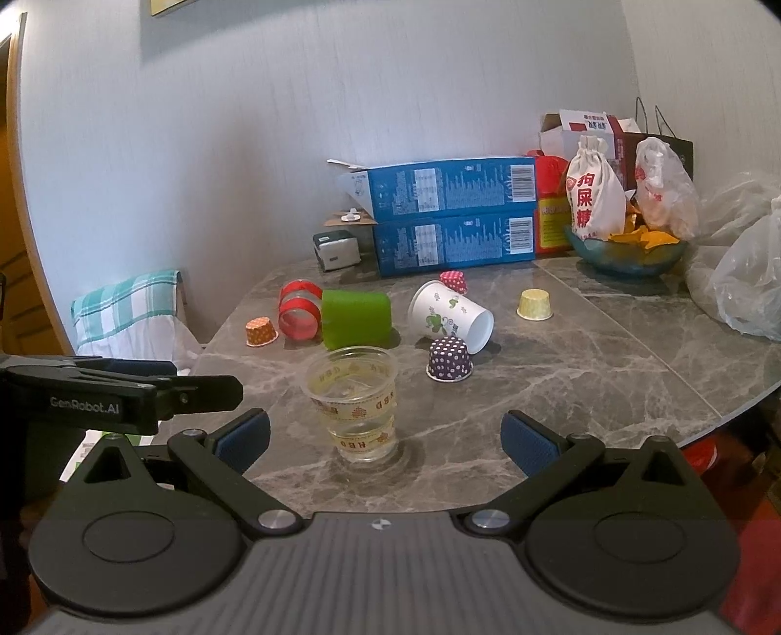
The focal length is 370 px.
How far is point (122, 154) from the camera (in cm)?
72.7
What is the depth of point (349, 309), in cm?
42.2
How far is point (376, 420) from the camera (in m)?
0.255
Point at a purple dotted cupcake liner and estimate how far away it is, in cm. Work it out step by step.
Location: (450, 359)
Edges: (440, 339), (454, 382)
Span in pixels = √((454 − 440)² + (382 − 339)²) = 45 px
Actual span ≈ 4.6 cm
Distance = focal length × actual span / span in pixels = 370 × 4.6 / 45 = 37.8 cm
